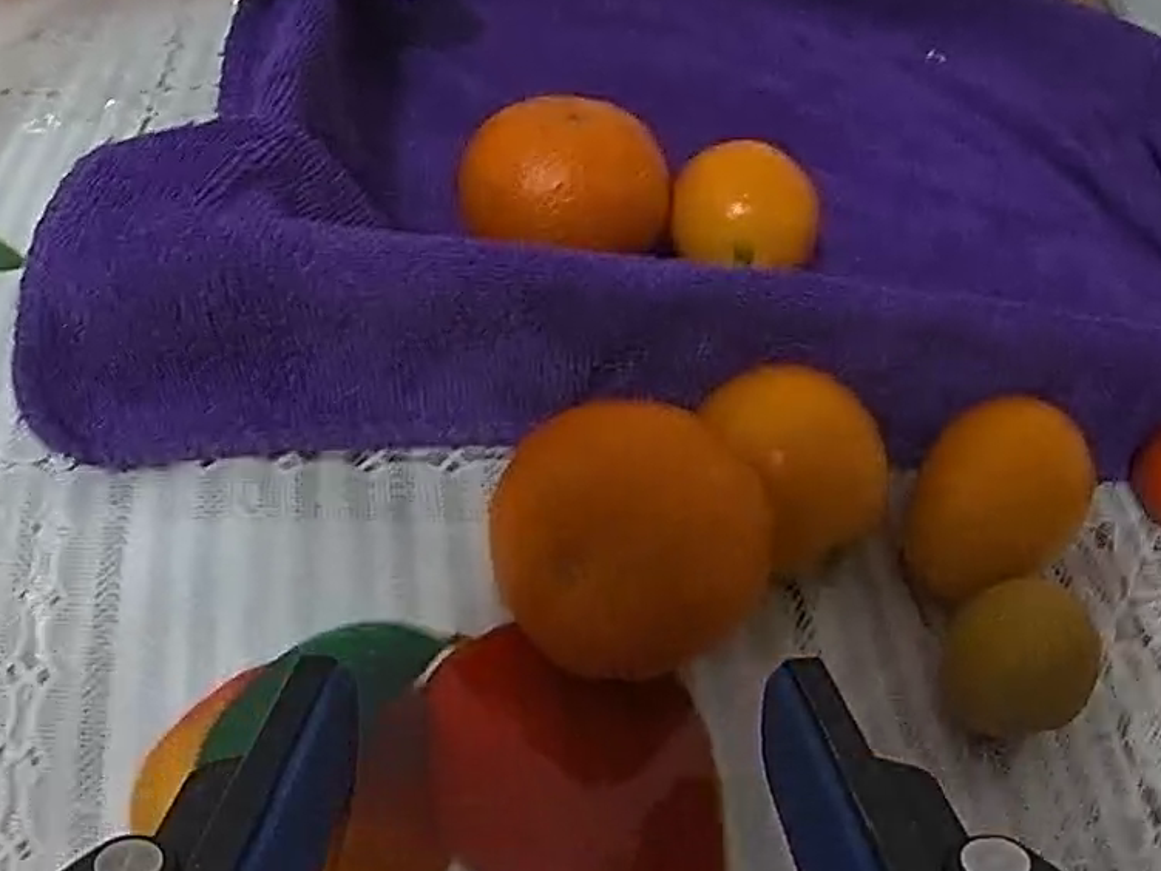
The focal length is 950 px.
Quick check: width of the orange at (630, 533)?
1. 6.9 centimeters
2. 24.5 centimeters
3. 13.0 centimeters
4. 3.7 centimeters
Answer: 4. 3.7 centimeters
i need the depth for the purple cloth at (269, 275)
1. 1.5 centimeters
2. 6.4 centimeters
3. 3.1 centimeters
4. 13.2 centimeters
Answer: 4. 13.2 centimeters
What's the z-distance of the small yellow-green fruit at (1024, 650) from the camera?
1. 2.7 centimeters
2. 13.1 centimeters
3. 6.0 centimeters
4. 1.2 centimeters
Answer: 2. 13.1 centimeters
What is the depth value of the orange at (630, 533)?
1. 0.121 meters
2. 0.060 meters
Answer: 1. 0.121 meters
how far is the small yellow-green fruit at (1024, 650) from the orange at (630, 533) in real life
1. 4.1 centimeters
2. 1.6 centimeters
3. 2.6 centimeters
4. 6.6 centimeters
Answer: 4. 6.6 centimeters
